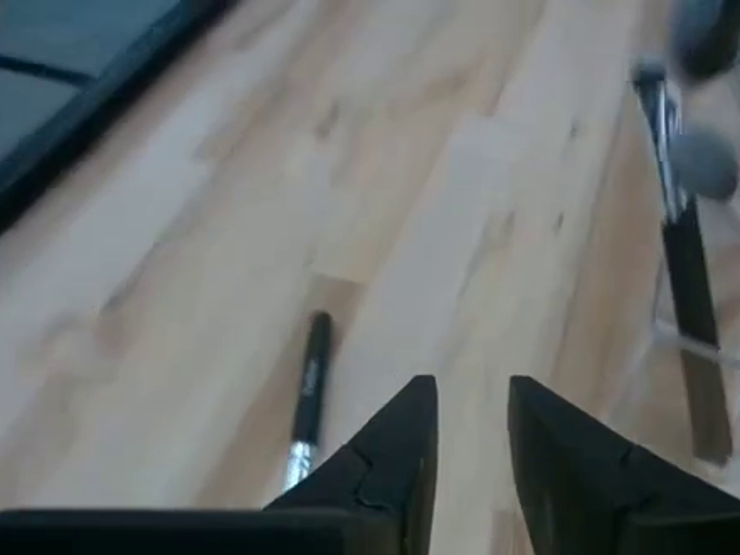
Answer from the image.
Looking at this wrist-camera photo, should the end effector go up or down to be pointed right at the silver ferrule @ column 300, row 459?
down
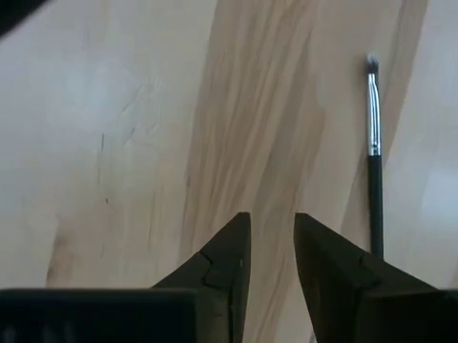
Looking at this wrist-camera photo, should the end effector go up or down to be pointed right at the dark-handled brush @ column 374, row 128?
up
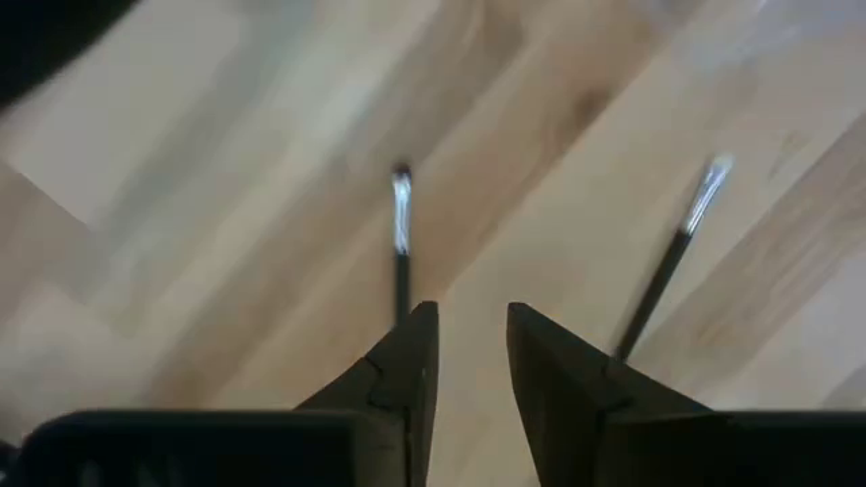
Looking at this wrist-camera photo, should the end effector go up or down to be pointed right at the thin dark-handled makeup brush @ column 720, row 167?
up
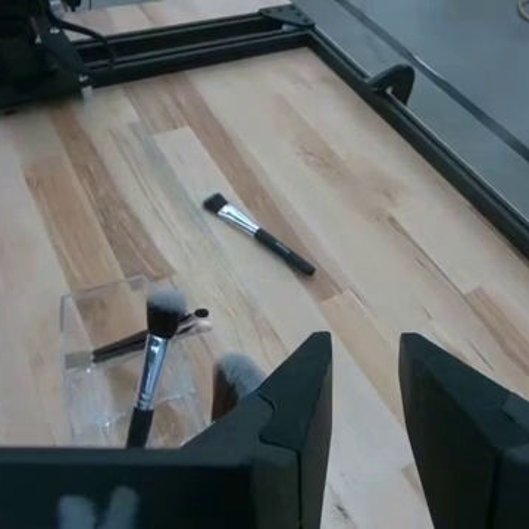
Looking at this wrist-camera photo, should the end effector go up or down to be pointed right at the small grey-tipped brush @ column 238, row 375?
down
